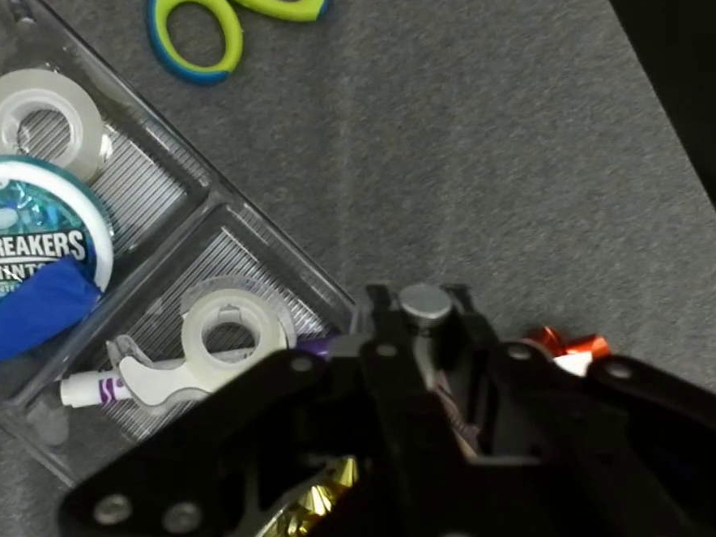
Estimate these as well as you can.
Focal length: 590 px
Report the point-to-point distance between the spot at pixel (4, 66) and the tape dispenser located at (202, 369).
Estimated: 167 mm.

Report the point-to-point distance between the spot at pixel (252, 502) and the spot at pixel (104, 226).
Estimated: 179 mm.

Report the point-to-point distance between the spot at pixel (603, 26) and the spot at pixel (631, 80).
Estimated: 37 mm.

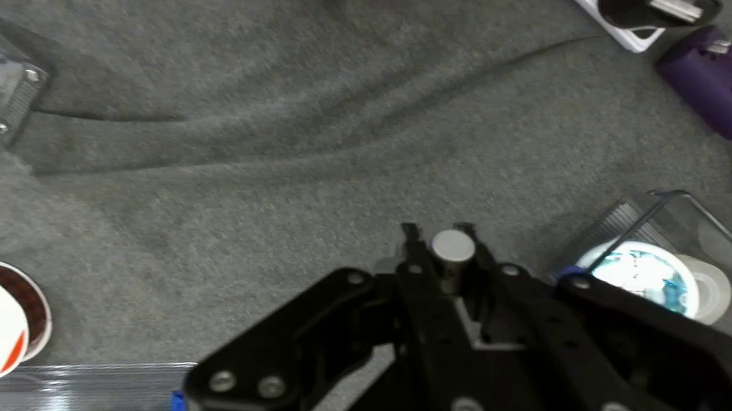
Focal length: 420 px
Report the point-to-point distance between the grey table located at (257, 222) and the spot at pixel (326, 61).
Estimated: 142 mm.

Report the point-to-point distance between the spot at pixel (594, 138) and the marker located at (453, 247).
Estimated: 240 mm.

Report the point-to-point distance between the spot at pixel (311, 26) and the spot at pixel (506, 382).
Estimated: 297 mm.

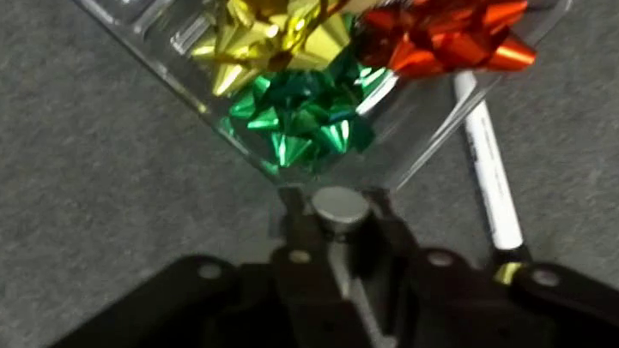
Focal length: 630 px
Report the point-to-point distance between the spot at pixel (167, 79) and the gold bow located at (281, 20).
Estimated: 70 mm.

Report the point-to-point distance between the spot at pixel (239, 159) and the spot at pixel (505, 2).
Estimated: 129 mm.

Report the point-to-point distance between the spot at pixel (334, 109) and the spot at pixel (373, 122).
Estimated: 43 mm.

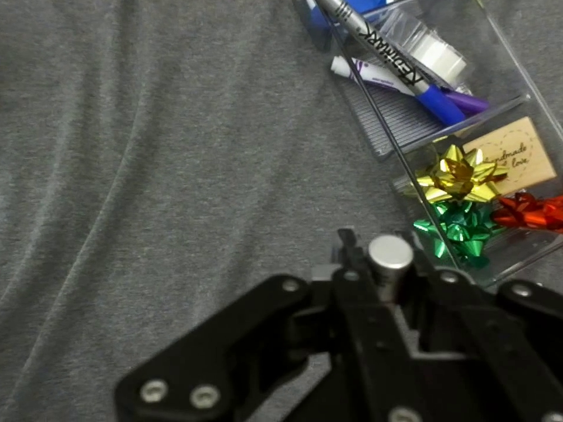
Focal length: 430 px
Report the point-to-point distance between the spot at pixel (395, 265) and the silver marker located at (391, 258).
Estimated: 3 mm.

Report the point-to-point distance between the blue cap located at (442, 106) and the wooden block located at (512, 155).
Estimated: 70 mm.

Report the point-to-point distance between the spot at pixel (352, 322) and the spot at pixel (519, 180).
Estimated: 269 mm.

